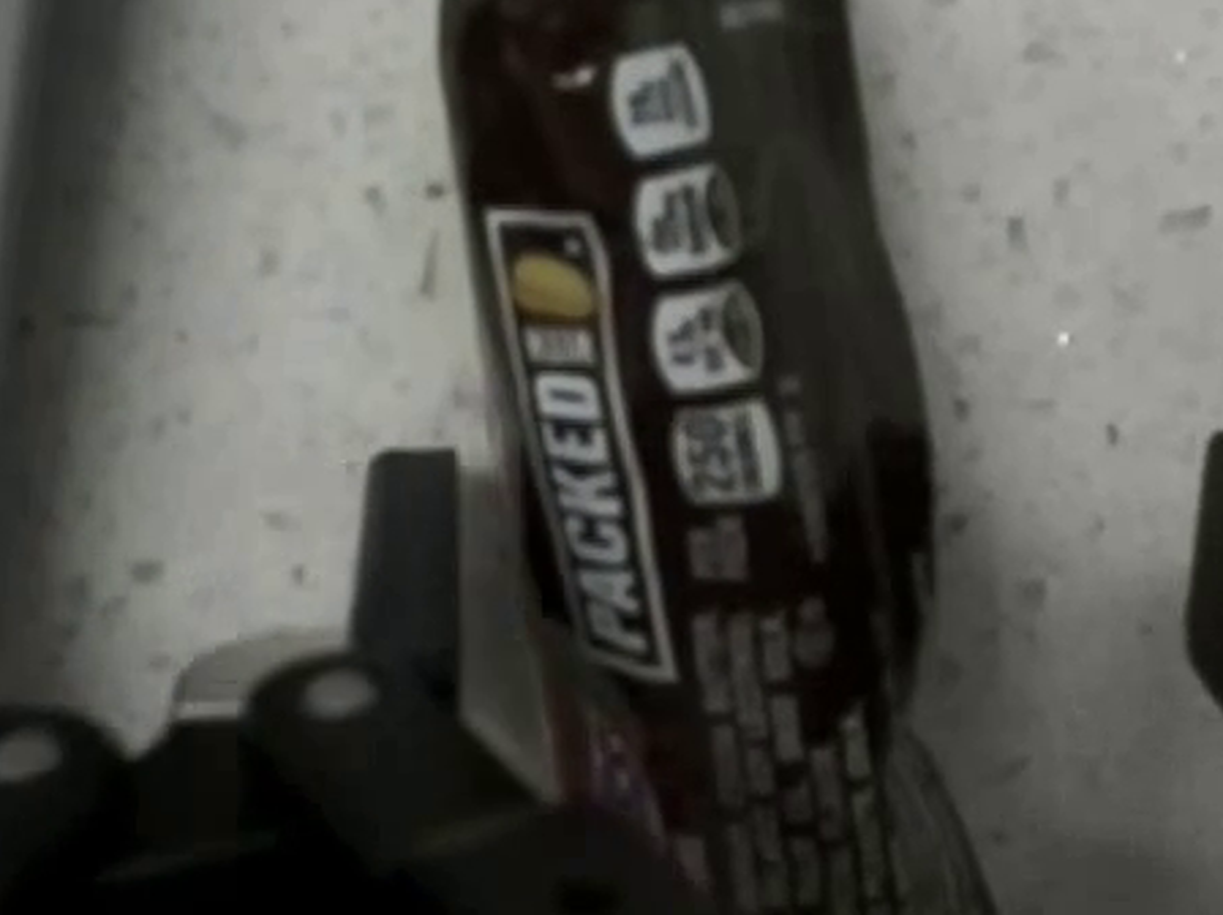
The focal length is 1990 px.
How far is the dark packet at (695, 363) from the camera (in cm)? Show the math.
True size ≈ 3.1 cm
Endpoints: (497, 397), (908, 327)
Size in the image = √((908 - 497)² + (397 - 327)²) = 417 px
Depth = focal length · true size / size in the image = 1990 · 3.1 / 417 = 14.8 cm
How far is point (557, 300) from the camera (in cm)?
14.4
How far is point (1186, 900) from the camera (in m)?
0.19
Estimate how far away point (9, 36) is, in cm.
14.4
